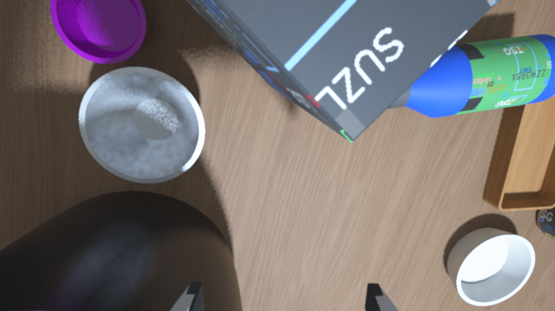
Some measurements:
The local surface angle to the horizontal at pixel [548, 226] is 89 deg.
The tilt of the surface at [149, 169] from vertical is 27 deg.
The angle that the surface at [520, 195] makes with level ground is 0 deg.
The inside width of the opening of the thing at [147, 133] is 7.6 cm.
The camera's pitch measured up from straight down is 19 deg.
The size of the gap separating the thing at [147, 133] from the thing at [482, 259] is 28.2 cm.
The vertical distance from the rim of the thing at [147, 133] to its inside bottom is 3.3 cm.
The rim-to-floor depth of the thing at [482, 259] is 2.2 cm.
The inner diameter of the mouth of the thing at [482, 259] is 8.1 cm.
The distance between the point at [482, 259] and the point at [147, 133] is 37.4 cm.
